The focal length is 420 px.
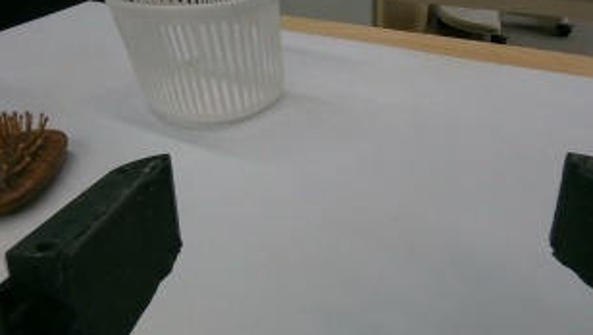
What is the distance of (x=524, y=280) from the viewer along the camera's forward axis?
0.191m

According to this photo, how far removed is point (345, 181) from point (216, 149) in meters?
0.100

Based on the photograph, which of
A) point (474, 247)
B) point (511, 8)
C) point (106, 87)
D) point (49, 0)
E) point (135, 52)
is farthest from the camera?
point (49, 0)

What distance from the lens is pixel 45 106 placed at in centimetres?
38.5

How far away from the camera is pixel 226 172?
0.925 feet

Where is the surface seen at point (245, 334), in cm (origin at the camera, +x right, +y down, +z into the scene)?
(-2.2, 7.3, 18.9)

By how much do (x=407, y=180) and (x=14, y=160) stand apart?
0.249 m

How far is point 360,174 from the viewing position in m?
0.265

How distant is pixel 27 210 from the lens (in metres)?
0.273

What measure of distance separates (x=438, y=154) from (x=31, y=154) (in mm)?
269

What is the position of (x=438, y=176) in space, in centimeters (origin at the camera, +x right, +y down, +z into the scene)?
(8.8, 0.5, 25.4)

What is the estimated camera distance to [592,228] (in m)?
0.080

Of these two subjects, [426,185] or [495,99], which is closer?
[426,185]

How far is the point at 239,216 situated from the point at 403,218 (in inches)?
3.68

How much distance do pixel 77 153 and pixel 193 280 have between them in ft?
0.540

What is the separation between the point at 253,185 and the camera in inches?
10.56

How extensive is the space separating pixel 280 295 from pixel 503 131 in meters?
0.192

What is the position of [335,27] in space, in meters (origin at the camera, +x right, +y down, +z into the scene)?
(0.051, -0.179, 0.525)

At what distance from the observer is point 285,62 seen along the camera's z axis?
16.13 inches

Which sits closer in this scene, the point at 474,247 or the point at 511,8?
the point at 474,247

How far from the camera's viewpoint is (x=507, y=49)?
0.434 metres

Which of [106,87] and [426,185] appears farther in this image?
[106,87]

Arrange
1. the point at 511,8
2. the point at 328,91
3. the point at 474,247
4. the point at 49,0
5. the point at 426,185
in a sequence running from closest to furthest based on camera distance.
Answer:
1. the point at 474,247
2. the point at 426,185
3. the point at 328,91
4. the point at 511,8
5. the point at 49,0
